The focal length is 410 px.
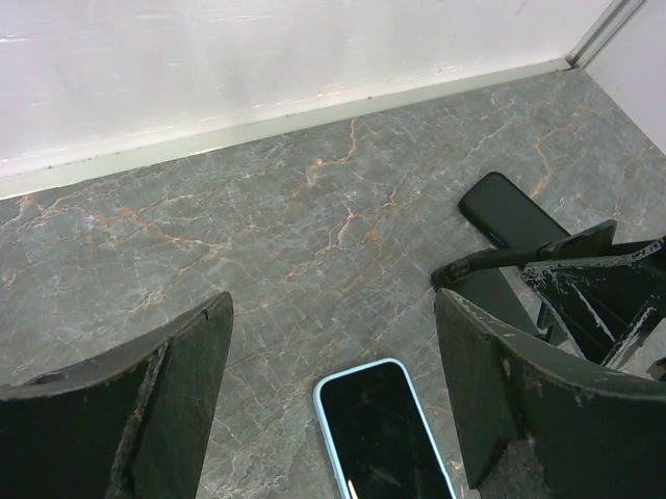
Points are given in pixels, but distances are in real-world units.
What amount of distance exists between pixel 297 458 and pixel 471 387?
21.0 centimetres

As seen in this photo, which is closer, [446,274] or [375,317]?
[375,317]

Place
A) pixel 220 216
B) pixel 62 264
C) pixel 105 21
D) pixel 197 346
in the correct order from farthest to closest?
1. pixel 220 216
2. pixel 62 264
3. pixel 105 21
4. pixel 197 346

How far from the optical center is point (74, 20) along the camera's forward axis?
26.6 centimetres

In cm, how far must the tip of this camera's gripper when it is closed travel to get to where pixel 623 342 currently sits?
15.8

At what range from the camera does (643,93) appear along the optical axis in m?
0.596

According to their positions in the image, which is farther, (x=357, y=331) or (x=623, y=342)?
(x=357, y=331)

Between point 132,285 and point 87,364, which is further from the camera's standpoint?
point 132,285

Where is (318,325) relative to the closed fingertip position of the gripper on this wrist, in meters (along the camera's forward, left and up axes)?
(0.177, 0.014, -0.042)

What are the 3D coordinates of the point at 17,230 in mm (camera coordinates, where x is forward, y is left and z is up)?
(302, 241, 15)

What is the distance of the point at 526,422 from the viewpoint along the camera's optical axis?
7.9 cm

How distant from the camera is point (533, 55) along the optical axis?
23.42 inches

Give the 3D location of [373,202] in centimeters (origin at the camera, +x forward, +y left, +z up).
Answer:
(39.6, -3.3, 4.7)

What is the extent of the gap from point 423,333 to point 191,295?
0.190 metres

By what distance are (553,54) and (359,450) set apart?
64.2cm

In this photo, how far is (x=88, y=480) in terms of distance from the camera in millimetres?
66

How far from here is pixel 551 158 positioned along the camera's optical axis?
1.627 feet

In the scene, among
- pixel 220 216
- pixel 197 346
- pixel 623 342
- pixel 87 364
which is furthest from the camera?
pixel 220 216

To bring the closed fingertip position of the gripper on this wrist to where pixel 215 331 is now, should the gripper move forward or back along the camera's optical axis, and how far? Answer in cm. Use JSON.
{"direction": "back", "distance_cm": 2.3}

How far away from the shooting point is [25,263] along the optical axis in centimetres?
29.3

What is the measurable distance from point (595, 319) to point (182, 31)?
34.3 cm

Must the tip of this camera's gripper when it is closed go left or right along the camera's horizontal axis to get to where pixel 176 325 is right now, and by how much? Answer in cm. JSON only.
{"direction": "left", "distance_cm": 4.1}

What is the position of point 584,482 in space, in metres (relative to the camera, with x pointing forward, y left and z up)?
(0.065, -0.040, -0.038)

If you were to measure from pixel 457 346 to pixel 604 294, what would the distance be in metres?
0.141

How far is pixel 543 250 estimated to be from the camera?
26.7 cm

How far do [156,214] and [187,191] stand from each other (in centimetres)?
3.4

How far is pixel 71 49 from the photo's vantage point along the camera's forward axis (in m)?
0.280
